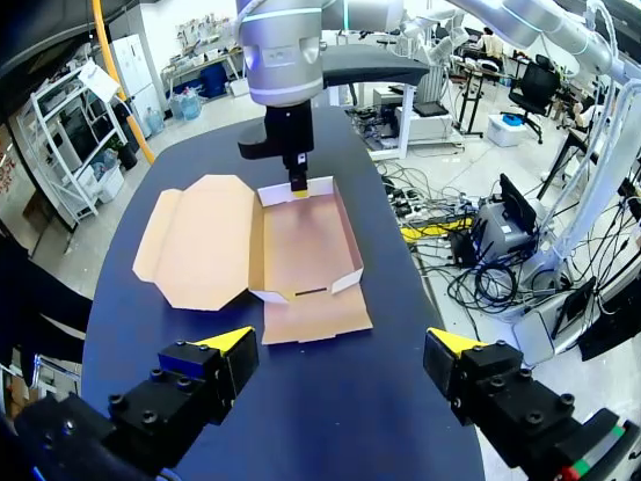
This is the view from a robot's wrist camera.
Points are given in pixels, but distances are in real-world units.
The spot at pixel (333, 99) and the spot at pixel (192, 79) are 12.7 ft apart.
Measured from the camera, the spot at pixel (457, 128) is 6.0 ft away.
From where the picture was taken, the spot at pixel (518, 170) is about 5.2 ft away.
